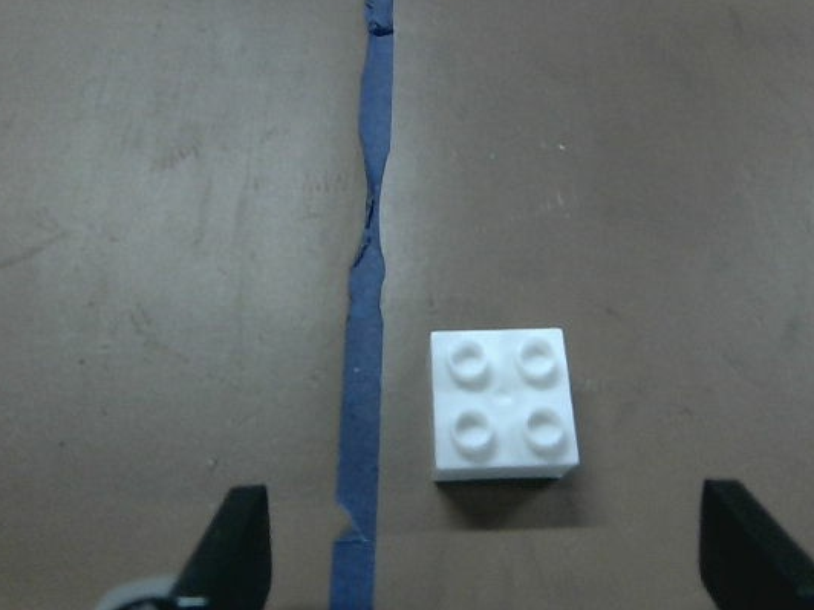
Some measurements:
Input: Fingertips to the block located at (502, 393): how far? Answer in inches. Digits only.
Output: 1.0
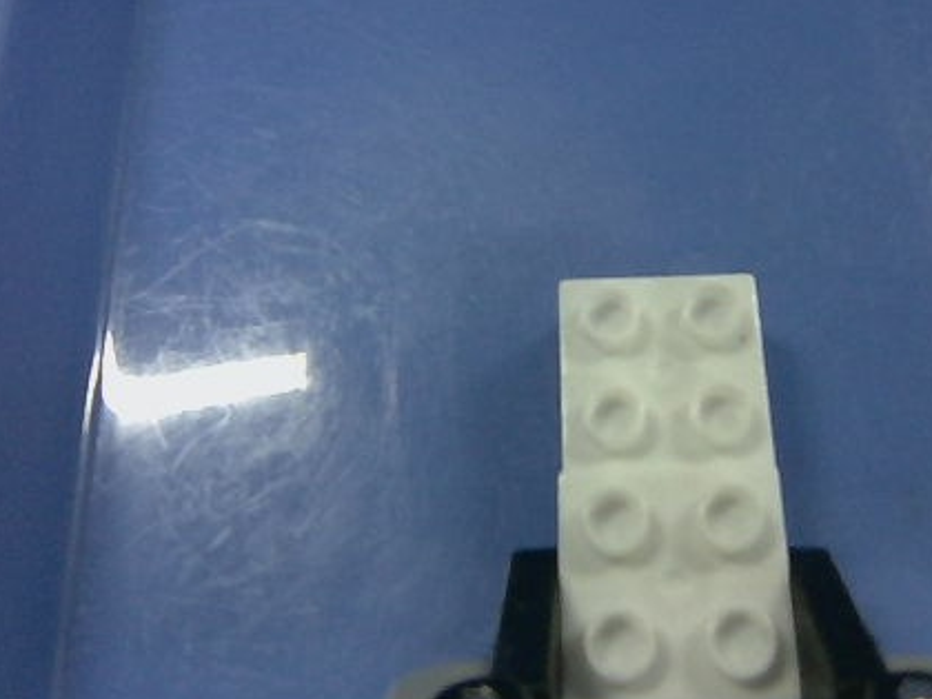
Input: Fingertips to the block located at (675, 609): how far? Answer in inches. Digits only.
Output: 0.8
